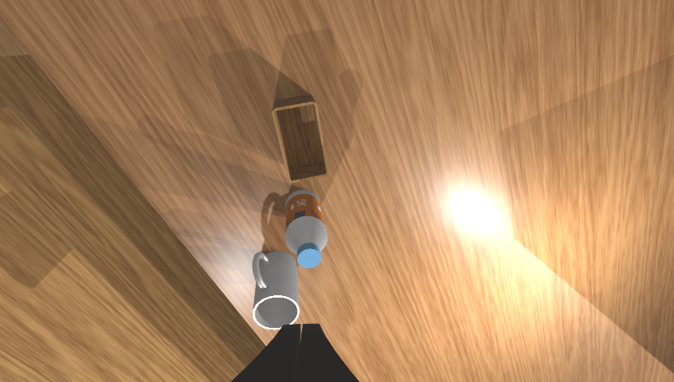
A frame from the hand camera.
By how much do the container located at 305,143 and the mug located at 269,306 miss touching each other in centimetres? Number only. 13.6
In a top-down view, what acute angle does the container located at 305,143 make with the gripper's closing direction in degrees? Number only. 82
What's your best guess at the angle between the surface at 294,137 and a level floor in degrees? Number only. 0
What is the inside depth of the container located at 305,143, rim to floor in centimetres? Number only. 5.3
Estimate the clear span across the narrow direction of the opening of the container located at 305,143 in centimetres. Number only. 5.1
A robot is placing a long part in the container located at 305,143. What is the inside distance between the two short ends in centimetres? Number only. 9.6
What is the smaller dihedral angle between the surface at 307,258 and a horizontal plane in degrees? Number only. 0
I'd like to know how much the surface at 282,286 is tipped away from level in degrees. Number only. 90
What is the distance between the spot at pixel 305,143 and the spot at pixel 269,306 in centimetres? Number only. 27.1
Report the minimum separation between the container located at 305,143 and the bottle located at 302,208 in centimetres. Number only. 4.0
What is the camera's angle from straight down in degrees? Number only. 27
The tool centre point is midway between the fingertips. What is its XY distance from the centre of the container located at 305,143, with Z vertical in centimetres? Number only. 3.8
